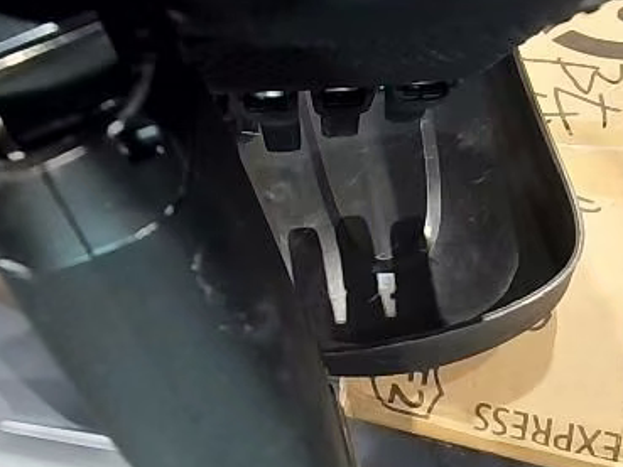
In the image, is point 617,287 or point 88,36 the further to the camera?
point 617,287

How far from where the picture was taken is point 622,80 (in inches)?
10.14

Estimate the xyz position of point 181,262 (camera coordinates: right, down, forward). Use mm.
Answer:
(-16, 4, 64)

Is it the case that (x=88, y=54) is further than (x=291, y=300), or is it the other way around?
(x=291, y=300)

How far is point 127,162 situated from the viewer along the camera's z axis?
58mm

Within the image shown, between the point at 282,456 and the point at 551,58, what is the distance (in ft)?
0.853

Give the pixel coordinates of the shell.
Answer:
[460, 235]

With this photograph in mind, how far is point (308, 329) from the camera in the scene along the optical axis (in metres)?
0.087

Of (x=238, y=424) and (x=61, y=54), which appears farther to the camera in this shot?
(x=238, y=424)

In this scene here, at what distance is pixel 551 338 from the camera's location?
20.7 cm

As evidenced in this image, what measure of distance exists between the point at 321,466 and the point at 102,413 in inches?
1.53

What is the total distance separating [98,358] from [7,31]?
3.9cm

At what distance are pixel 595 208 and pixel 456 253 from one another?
79 millimetres

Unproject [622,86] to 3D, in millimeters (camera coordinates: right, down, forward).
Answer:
(146, -69, 256)

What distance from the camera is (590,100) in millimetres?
256

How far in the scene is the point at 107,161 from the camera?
0.056m

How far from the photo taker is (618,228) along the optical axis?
0.733 ft

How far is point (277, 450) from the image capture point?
0.263 ft
